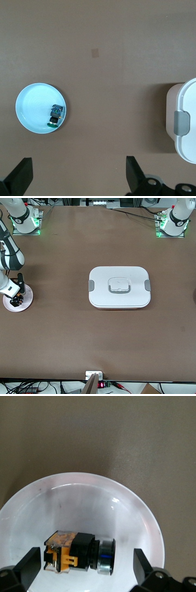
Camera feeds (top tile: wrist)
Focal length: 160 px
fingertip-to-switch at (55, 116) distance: 0.401 meters
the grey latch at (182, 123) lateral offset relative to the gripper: 0.250 meters to the right
